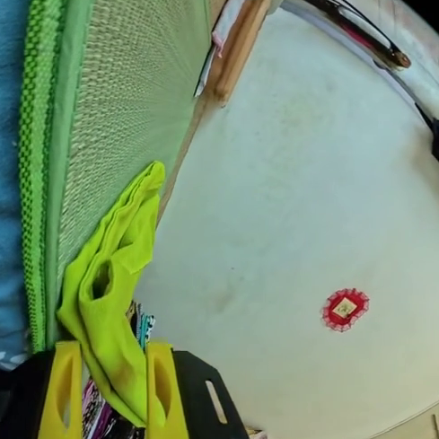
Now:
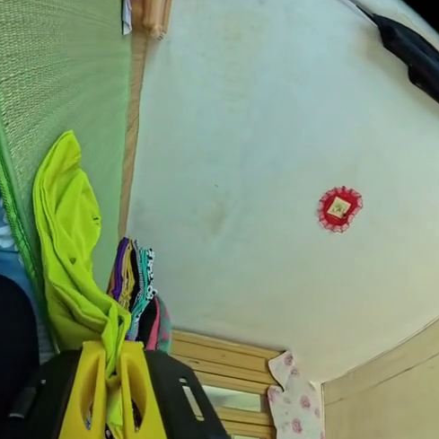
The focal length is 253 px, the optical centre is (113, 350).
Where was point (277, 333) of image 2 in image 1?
[257, 413]
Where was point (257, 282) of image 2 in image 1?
[248, 364]
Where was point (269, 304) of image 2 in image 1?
[255, 387]
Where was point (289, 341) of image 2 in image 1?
[266, 422]
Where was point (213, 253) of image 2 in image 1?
[212, 330]
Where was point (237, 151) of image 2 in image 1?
[262, 238]
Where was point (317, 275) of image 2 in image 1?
[308, 367]
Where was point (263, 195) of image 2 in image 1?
[275, 285]
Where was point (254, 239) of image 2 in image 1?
[255, 325]
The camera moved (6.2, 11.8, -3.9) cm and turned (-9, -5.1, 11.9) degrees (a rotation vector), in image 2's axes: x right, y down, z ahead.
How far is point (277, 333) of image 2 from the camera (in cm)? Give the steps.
In image 1: (257, 413)
Lens distortion: too large to triangulate
Depth ≈ 200.1 cm
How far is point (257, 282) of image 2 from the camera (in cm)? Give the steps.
In image 1: (248, 364)
Lens distortion: too large to triangulate
Depth ≈ 155.9 cm
